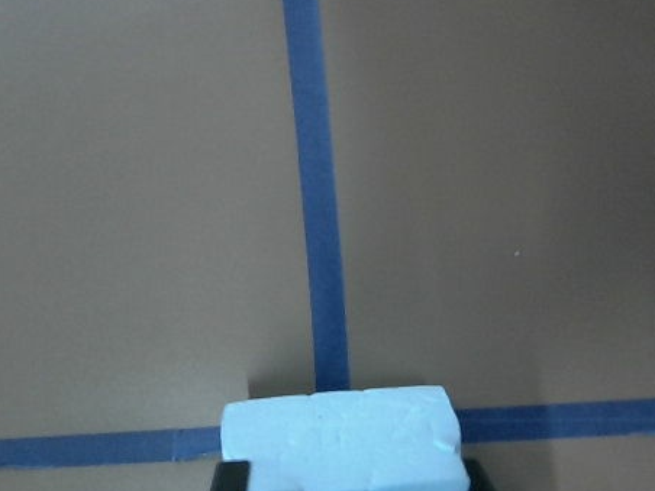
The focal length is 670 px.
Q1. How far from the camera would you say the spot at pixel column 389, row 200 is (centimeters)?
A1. 19.7 centimeters.

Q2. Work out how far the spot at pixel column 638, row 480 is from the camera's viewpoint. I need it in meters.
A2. About 0.191 meters from the camera.

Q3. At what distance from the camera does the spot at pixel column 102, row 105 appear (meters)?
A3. 0.205 meters, roughly.

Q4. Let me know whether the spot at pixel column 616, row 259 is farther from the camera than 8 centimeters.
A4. Yes.

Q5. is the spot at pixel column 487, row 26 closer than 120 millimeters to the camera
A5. No.

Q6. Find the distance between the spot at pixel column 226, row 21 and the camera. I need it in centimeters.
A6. It's roughly 20.1 centimeters from the lens.

